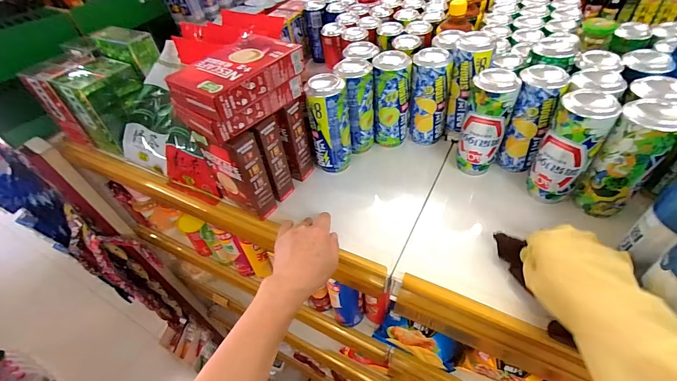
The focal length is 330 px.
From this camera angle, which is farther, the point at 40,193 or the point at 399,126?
the point at 40,193

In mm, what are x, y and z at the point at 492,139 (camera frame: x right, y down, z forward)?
(236, -78, 503)

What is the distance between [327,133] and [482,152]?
0.250 m

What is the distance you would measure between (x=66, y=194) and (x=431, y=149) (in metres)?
0.913

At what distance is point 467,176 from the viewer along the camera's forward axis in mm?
571

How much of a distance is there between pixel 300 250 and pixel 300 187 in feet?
0.641

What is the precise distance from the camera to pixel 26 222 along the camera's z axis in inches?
40.29

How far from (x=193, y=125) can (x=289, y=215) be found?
21.7 centimetres

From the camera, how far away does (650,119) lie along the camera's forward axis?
377 mm

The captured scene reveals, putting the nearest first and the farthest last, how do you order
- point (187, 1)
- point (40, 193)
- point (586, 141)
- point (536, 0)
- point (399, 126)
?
point (586, 141)
point (399, 126)
point (536, 0)
point (187, 1)
point (40, 193)

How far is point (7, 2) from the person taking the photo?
29.11 inches

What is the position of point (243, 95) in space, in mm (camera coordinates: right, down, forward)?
(-117, -117, 405)

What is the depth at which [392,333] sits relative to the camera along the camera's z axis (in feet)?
2.074

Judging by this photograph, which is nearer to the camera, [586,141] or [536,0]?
[586,141]

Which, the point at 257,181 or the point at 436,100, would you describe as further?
the point at 436,100

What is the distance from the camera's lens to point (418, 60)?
53.3 cm

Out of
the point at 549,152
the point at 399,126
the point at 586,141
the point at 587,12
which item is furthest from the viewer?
the point at 587,12

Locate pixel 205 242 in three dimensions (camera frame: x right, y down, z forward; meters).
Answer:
(-0.318, 0.125, 0.798)

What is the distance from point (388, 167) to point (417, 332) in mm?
316

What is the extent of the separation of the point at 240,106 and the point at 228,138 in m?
0.049

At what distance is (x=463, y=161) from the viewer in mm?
553

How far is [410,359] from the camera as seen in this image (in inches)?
25.66

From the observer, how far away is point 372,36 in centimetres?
68.5
